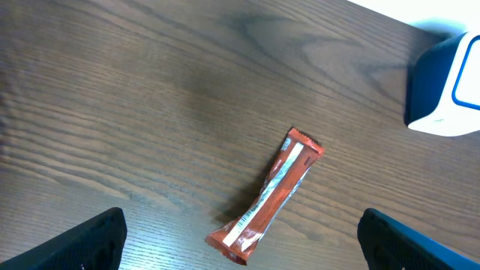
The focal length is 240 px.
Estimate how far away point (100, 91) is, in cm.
28.5
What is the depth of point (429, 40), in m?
0.39
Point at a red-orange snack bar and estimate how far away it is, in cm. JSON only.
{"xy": [234, 239], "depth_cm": 25.6}
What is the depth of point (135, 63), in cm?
29.7
